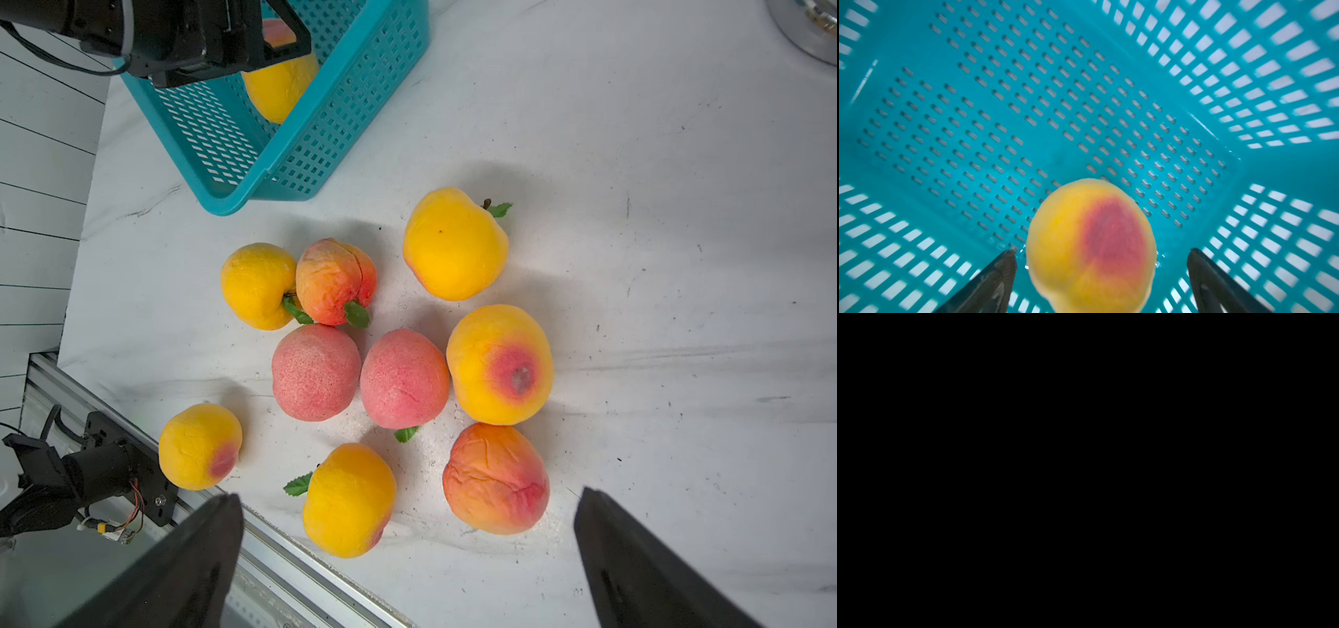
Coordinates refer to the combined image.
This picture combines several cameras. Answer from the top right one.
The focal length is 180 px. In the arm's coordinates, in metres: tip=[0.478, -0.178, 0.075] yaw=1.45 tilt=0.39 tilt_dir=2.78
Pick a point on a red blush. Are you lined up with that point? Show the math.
Red blush: at (1090, 244)
Going straight down, the gripper lands at: (1097, 256)
Error right in the picture ≈ -0.005 m
Error up in the picture ≈ 0.014 m
Picture right, in the arm's axes = (cos(yaw), sin(yaw)) = (cos(1.45), sin(1.45)) = (0.121, 0.993)
Picture up, in the arm's axes = (-sin(yaw), cos(yaw)) = (-0.993, 0.121)
Move = error right * picture right + error up * picture up = -0.005 * (0.121, 0.993) + 0.014 * (-0.993, 0.121) = (-0.015, -0.003) m
Goal = tip + move = (0.478, -0.178) + (-0.015, -0.003) = (0.463, -0.181) m
Distance to move = sqrt((-0.015)^2 + (-0.003)^2) = 0.015 m
Lined up (within 0.02 m)? 0.015 < 0.02, so yes
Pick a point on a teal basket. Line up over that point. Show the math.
Teal basket: at (1028, 109)
Going straight down, the gripper lands at: (1097, 256)
Error right in the picture ≈ -0.049 m
Error up in the picture ≈ 0.083 m
Picture right, in the arm's axes = (cos(yaw), sin(yaw)) = (cos(1.45), sin(1.45)) = (0.121, 0.993)
Picture up, in the arm's axes = (-sin(yaw), cos(yaw)) = (-0.993, 0.121)
Move = error right * picture right + error up * picture up = -0.049 * (0.121, 0.993) + 0.083 * (-0.993, 0.121) = (-0.088, -0.039) m
Goal = tip + move = (0.478, -0.178) + (-0.088, -0.039) = (0.390, -0.217) m
Distance to move = sqrt((-0.088)^2 + (-0.039)^2) = 0.096 m
Already lined up (within 0.02 m)? 0.096 >= 0.02, so no
